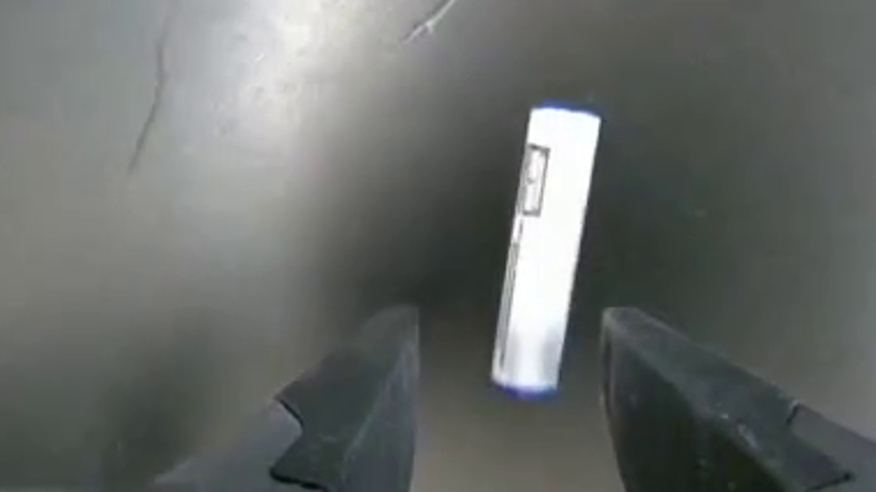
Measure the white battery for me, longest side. About 1.9 inches
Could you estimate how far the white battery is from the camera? About 4.9 inches
